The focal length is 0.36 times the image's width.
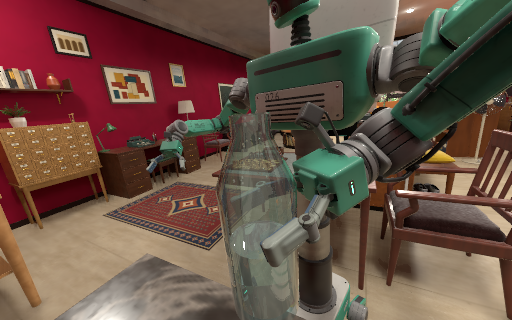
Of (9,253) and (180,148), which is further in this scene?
(9,253)

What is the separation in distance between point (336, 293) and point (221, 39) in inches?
253.55

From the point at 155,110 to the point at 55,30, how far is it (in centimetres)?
176.8

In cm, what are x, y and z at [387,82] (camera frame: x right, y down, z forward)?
(31.3, -18.5, 46.8)

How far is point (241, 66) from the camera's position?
7.118 metres

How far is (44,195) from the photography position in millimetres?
2780

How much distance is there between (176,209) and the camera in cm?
265.2

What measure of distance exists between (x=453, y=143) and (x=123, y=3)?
6.404 metres

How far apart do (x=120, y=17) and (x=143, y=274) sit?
476.7 centimetres

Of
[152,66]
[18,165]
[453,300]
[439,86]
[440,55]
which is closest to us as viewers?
[439,86]

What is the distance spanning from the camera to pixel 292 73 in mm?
574

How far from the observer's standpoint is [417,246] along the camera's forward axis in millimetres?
1619

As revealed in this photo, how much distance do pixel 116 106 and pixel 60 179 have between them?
1.544 m

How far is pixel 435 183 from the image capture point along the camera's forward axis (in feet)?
8.874

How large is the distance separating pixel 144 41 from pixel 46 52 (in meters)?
1.649

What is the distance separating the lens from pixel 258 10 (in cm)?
442.0

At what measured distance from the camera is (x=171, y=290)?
1.212 ft

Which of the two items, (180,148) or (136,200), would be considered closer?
(180,148)

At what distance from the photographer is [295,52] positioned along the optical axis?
21.76 inches

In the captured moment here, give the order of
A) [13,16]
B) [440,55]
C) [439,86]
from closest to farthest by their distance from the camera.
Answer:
[439,86]
[440,55]
[13,16]

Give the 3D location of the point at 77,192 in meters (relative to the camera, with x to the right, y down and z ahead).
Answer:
(-2.825, 0.514, 3.105)

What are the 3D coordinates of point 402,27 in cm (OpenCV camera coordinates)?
(427.6, -386.8, 572.6)

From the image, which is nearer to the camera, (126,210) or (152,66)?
(126,210)
